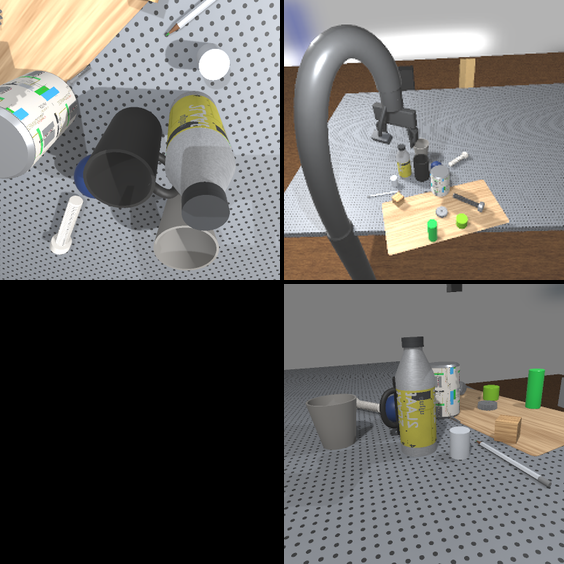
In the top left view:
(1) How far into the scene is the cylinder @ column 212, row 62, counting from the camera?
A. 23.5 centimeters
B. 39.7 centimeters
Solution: A
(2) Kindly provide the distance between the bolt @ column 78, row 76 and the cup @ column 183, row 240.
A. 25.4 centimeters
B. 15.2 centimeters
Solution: A
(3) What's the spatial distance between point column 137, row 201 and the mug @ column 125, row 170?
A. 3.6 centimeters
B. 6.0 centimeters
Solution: B
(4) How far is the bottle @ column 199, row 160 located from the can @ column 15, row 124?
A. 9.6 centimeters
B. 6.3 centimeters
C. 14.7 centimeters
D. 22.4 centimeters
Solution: C
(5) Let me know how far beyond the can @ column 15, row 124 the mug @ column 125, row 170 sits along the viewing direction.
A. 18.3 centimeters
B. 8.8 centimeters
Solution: B
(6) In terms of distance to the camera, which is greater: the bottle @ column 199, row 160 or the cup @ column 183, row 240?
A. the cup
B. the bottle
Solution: A
